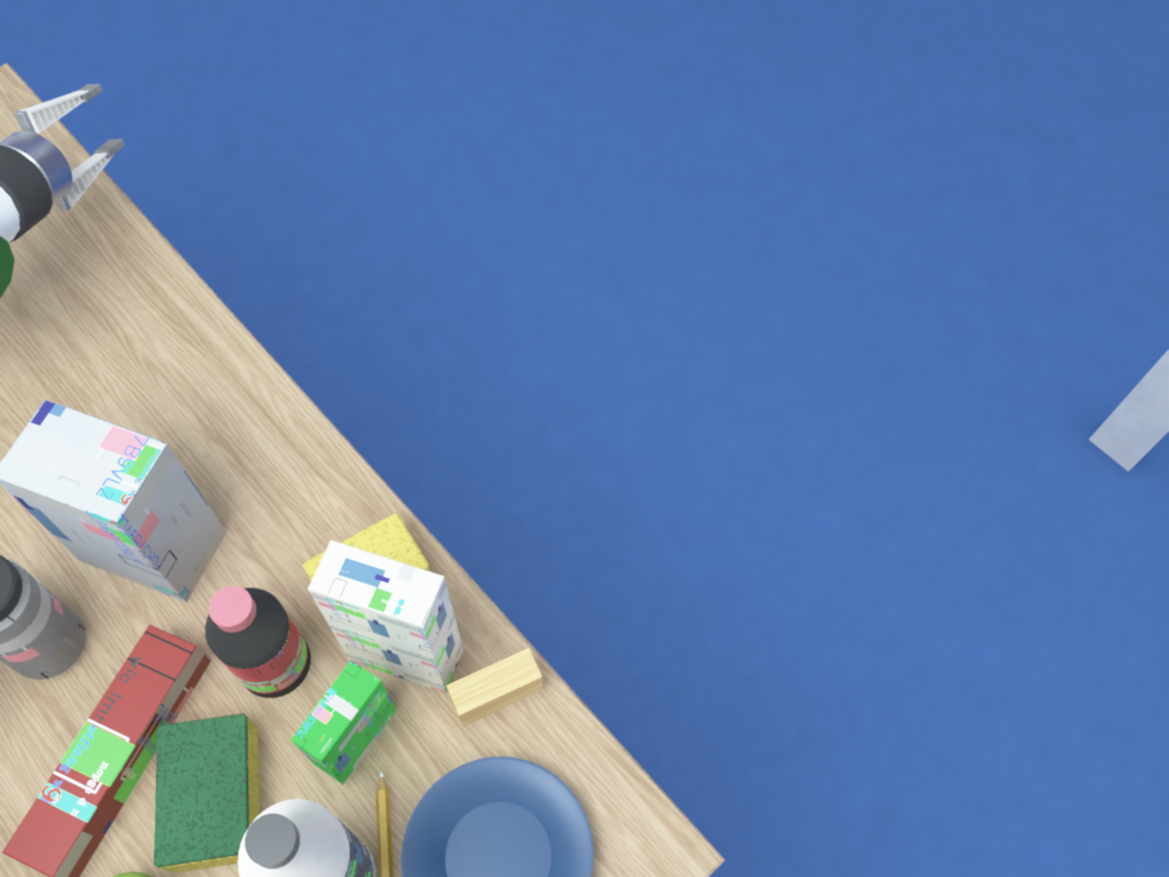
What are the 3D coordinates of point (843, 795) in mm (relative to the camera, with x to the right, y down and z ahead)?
(383, 529, 1650)

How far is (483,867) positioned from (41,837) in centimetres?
31.9

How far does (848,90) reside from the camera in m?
2.320

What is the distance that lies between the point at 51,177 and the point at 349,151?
131.7 centimetres

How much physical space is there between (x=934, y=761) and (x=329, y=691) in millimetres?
1162

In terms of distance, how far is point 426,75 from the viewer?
2321mm

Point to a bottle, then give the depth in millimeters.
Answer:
(302,844), 679 millimeters

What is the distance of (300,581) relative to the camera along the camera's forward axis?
0.940 m

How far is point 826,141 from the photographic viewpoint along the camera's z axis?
7.390ft

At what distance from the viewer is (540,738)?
0.881 m

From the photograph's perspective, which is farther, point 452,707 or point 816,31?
point 816,31

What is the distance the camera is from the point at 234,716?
2.774 feet

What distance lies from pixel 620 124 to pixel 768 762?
4.227ft

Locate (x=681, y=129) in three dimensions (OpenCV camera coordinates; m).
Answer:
(0.197, -0.628, 2.262)

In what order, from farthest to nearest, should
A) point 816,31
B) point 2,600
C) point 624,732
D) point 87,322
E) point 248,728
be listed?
point 816,31 > point 624,732 > point 87,322 > point 248,728 > point 2,600

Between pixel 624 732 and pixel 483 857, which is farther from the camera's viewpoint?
pixel 624 732

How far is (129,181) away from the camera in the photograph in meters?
2.175

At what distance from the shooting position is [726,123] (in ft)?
7.453
